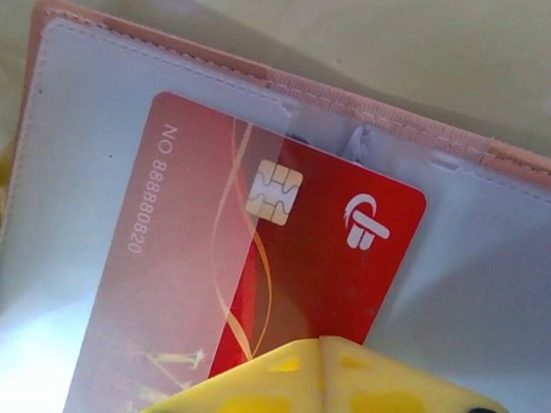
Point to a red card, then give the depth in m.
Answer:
(296, 249), 0.093 m

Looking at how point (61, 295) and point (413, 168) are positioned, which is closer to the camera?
point (413, 168)

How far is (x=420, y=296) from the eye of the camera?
0.091m

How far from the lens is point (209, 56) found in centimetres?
9.9

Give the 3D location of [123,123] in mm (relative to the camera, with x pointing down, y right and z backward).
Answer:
(-17, -30, -96)

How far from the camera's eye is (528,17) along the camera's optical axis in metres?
0.080

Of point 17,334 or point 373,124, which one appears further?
point 17,334

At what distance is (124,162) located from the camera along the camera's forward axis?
9.7cm

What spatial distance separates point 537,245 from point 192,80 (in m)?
0.072

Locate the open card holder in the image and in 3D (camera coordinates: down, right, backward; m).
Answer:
[526,169], at (-0.007, 0.046, -0.083)

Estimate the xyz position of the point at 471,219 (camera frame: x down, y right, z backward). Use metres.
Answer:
(0.002, 0.036, -0.085)

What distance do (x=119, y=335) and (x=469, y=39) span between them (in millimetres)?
93

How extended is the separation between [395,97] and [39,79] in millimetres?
73

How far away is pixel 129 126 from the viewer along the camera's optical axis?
96mm

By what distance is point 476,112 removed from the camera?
0.283 feet

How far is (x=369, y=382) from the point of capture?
0.073 metres

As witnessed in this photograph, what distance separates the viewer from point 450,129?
3.36 inches
